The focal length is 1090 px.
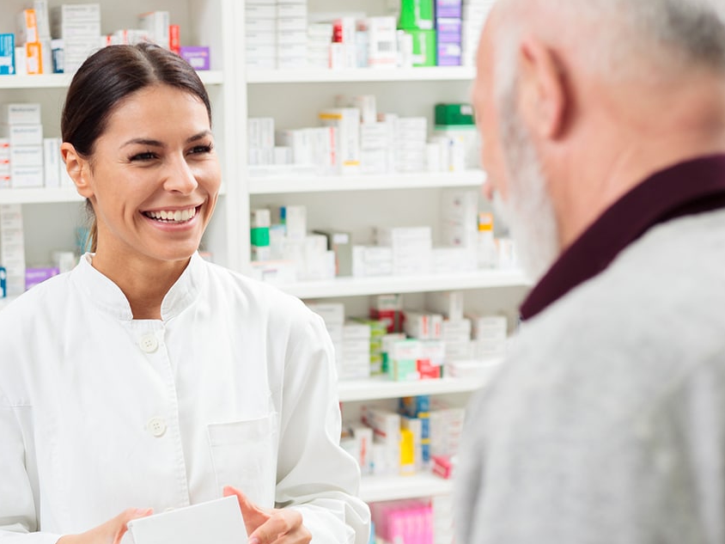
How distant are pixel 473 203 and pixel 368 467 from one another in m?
0.98

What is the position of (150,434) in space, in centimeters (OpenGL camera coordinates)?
(-31, -24, -159)

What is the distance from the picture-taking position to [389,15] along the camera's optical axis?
151 inches

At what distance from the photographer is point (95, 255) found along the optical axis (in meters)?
1.72

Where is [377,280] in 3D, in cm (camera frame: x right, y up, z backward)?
(5, -3, -359)

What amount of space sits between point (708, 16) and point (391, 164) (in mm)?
2912

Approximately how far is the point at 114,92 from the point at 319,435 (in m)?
0.62

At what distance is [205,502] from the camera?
1526mm

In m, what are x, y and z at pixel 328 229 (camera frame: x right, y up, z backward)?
(-0.12, 0.15, -3.85)

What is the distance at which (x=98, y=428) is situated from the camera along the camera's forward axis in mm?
1586

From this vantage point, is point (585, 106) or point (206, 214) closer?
point (585, 106)

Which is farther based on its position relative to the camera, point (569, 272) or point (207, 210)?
point (207, 210)

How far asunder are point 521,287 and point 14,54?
1990mm

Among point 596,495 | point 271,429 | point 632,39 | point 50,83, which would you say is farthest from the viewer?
point 50,83

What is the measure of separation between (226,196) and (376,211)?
2.42 feet

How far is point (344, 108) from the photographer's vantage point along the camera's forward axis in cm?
371

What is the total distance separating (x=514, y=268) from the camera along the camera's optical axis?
12.4 ft

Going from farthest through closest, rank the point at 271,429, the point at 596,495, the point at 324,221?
the point at 324,221, the point at 271,429, the point at 596,495

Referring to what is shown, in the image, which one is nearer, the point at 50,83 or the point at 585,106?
the point at 585,106

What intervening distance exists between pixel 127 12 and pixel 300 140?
2.30 ft

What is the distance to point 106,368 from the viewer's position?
5.34ft

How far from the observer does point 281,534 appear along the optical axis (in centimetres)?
153

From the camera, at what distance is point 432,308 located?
12.9 ft
